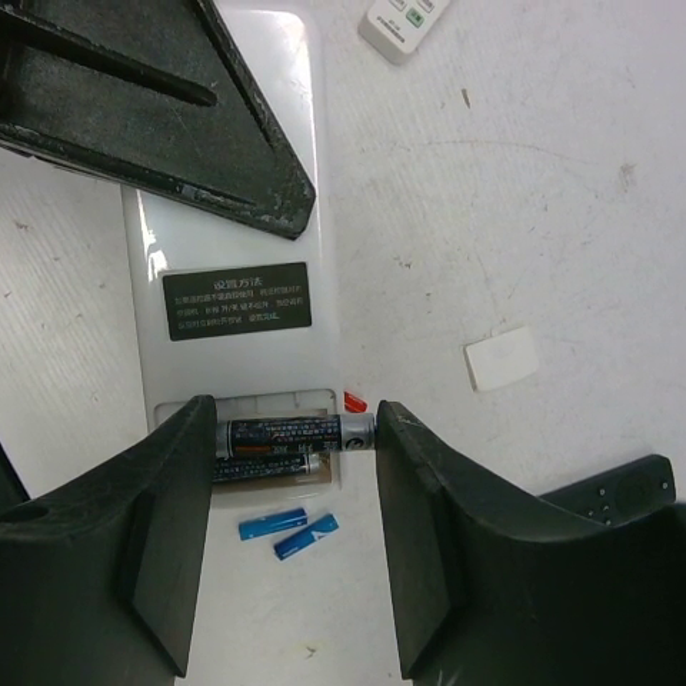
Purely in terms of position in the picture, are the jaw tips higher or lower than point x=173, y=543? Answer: In the picture, the jaw tips appear higher than point x=173, y=543.
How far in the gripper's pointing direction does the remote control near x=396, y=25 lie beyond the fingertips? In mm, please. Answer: The axial distance from the jaws to the remote control near x=396, y=25 is 269 millimeters.
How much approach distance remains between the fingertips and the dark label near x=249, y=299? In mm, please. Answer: The approach depth from the fingertips to the dark label near x=249, y=299 is about 18 millimeters.
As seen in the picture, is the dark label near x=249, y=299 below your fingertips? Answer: No.
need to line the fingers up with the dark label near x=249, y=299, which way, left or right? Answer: To bring the tool in line with the dark label near x=249, y=299, nudge it left.
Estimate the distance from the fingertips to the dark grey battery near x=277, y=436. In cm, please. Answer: The gap between the jaw tips and the dark grey battery near x=277, y=436 is about 0.9 centimeters.
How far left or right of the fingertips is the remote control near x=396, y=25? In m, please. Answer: Measured left/right from the fingertips, the remote control near x=396, y=25 sits 0.056 meters to the right.
